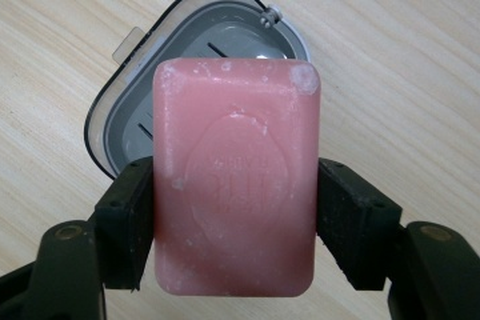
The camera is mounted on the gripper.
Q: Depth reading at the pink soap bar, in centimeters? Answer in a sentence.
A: The distance from the camera to the pink soap bar comes out to 8.4 cm.
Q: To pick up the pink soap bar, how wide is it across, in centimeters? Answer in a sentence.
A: A gripper closing on the pink soap bar needs an opening of about 4.9 cm.
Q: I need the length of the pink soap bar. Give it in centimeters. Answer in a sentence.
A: The estimate for the length of the pink soap bar is 7.1 cm.
